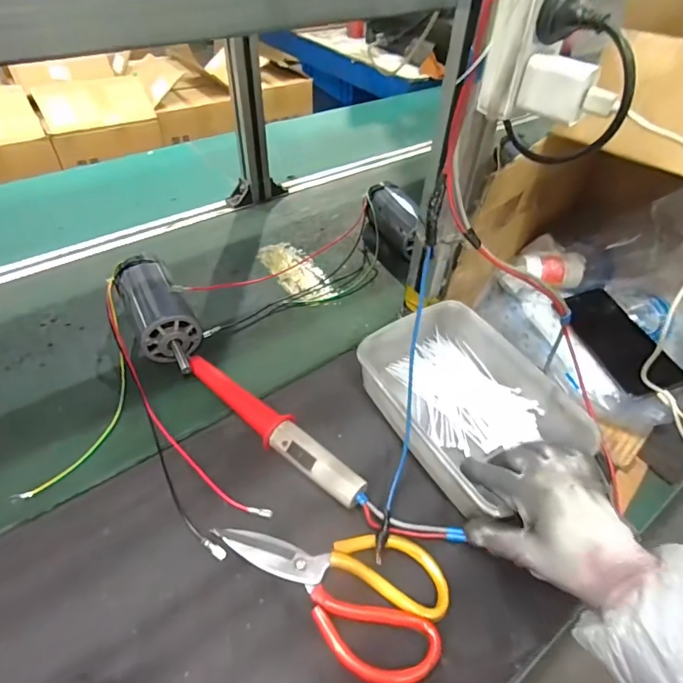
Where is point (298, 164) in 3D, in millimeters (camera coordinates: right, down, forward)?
(-118, -483, 1203)

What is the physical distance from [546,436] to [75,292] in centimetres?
64.3

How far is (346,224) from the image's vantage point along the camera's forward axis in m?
0.778

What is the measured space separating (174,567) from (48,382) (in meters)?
0.289

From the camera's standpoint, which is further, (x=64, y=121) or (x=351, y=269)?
(x=64, y=121)

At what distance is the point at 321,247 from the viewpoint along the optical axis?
2.361 ft

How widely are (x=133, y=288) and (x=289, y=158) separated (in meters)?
0.782

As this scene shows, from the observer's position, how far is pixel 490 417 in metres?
0.480

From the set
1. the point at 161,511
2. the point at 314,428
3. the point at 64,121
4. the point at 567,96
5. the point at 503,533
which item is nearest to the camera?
the point at 567,96

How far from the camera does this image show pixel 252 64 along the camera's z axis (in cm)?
65.4

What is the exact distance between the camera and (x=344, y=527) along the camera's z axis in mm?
406

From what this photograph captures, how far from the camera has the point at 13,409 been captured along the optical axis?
50.2 centimetres

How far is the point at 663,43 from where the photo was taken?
42.4 centimetres

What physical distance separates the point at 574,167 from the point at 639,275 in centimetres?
16.4

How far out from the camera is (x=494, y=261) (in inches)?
15.33

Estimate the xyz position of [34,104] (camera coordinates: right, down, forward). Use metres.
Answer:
(-0.685, -0.528, 0.982)

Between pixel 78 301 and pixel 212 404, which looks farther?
pixel 78 301

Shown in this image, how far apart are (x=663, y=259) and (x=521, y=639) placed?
46.7cm

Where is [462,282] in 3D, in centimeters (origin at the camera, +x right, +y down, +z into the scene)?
(16.0, -7.8, 58.1)

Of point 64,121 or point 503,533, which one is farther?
point 64,121

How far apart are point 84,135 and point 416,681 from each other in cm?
119.3

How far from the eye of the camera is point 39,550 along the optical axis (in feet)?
1.274

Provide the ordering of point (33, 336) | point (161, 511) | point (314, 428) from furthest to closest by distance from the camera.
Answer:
point (33, 336) → point (314, 428) → point (161, 511)
